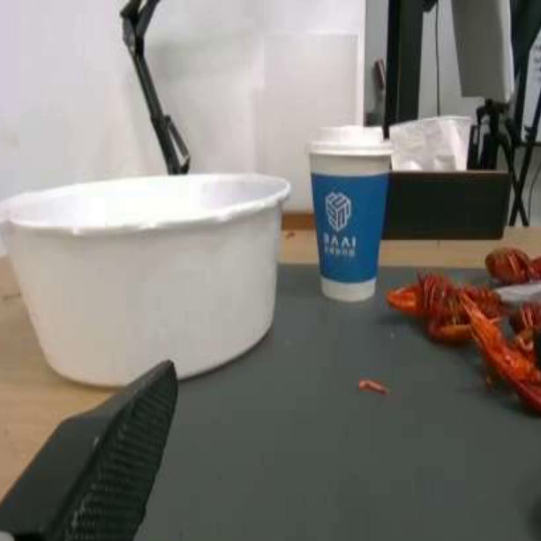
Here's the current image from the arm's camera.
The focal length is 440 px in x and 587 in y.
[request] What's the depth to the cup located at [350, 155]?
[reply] I'd say 38.1 cm.
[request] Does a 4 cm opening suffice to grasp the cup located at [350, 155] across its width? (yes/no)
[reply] No
